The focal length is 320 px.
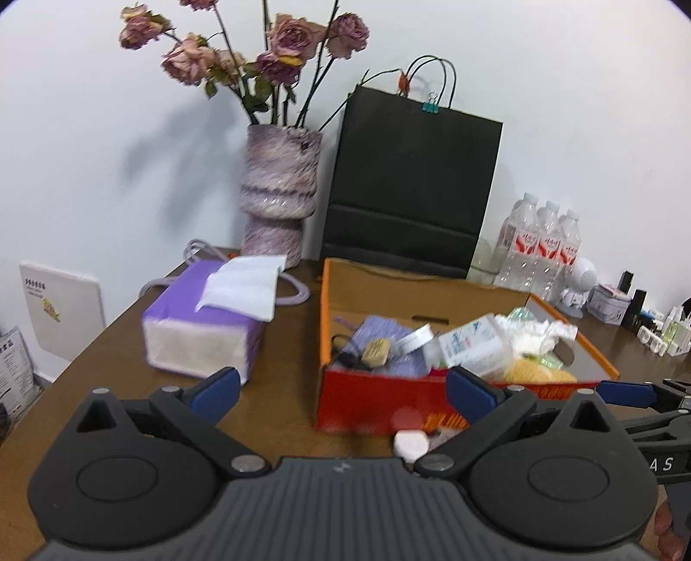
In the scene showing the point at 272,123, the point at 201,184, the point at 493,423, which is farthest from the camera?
the point at 201,184

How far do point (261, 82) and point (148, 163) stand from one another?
335 mm

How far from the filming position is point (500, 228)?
24.52 inches

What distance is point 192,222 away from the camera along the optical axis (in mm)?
625

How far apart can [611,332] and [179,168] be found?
1054mm

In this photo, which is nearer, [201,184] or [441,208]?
[441,208]

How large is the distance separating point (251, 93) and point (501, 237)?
0.556m

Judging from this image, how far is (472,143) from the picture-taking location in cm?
45.5

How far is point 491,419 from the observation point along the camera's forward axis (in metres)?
0.075

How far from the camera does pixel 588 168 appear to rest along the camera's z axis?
54.9 centimetres

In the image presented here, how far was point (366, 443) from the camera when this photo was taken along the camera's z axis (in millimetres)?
244

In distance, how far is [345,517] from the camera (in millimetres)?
44

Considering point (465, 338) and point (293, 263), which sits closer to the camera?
point (465, 338)

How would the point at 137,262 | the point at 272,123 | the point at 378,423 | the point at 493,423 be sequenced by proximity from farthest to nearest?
the point at 137,262, the point at 272,123, the point at 378,423, the point at 493,423

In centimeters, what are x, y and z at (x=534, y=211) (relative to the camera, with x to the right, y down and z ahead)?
(39.4, -16.3, 56.7)

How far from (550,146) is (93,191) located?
3.484ft

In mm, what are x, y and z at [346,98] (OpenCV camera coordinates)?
(6, -357, 524)

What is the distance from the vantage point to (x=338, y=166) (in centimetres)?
47.4

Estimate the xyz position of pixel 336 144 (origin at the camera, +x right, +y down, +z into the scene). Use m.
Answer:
(-0.013, -0.270, 0.555)

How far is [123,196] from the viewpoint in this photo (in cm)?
59.7

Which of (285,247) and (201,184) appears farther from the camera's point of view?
(201,184)

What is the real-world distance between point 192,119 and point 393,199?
441 mm

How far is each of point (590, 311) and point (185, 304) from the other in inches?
35.04
